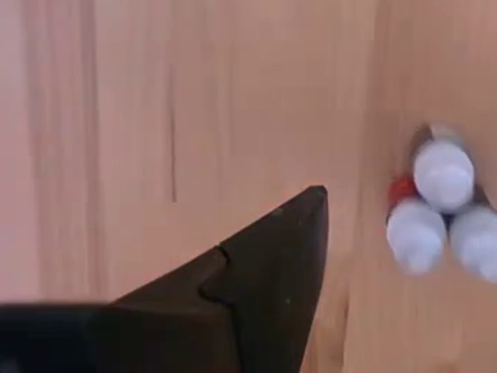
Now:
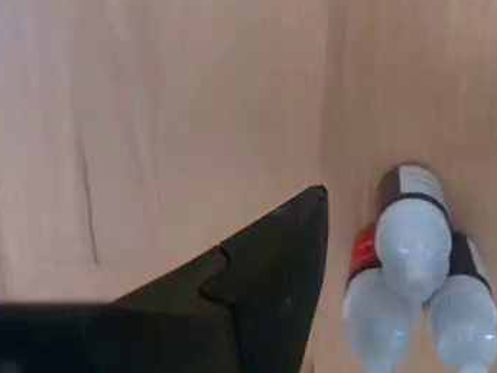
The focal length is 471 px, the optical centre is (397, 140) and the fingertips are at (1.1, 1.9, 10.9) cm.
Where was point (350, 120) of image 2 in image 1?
[391, 87]
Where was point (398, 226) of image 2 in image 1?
[432, 162]
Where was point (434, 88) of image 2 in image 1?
[461, 63]
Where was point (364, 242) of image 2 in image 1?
[400, 184]
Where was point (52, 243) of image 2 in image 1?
[139, 183]
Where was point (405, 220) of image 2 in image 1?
[438, 158]
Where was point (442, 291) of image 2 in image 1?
[465, 212]
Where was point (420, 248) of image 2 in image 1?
[450, 177]
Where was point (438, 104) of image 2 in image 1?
[464, 76]
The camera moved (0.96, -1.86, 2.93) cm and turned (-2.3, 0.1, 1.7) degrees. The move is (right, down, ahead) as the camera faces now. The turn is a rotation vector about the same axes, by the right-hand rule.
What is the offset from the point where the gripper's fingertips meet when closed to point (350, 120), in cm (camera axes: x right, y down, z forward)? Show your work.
In image 1: (391, 87)
Lens distortion: small
Without the rotation = (391, 87) rotated by (2.3, -0.1, -1.7) degrees = (388, 68)
Parallax in y = 68 - 120 = -52 px
Pixels from centre = 68 - 140 = -72 px
Depth = (focal length * move down - pixels from centre * move ahead) / parallax = (471 * (-1.86) - (-72) * 2.93) / (-52) = (-876.06 - (-210.96)) / (-52) = -665.1 / (-52) = 12.8 cm
Right of the camera = (x - centre x) * depth / focal length = (350 - 397) * 12.8 / 471 = -1.3 cm
Down from the camera = (y - centre y) * depth / focal length = (120 - 140) * 12.8 / 471 = -0.5 cm
From the fingertips = (right, down, depth) - fingertips = (-1.3, -0.5, 12.8) - (1.1, 1.9, 10.9) = (-2.4, -2.4, 1.9) cm
Between the fingers? no
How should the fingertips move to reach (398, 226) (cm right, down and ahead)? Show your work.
In image 1: (432, 162)
Lens distortion: small
Without the rotation = (432, 162) rotated by (2.3, -0.1, -1.7) degrees = (431, 142)
Parallax in y = 142 - 226 = -84 px
Pixels from centre = 142 - 140 = 2 px
Depth = (focal length * move down - pixels from centre * move ahead) / parallax = (471 * (-1.86) - 2 * 2.93) / (-84) = (-876.06 - 5.86) / (-84) = -881.92 / (-84) = 10.5 cm
Right of the camera = (x - centre x) * depth / focal length = (398 - 397) * 10.5 / 471 = 0.0 cm
Down from the camera = (y - centre y) * depth / focal length = (226 - 140) * 10.5 / 471 = 1.9 cm
From the fingertips = (right, down, depth) - fingertips = (0.0, 1.9, 10.5) - (1.1, 1.9, 10.9) = (-1.1, 0.0, -0.4) cm
Between the fingers? yes
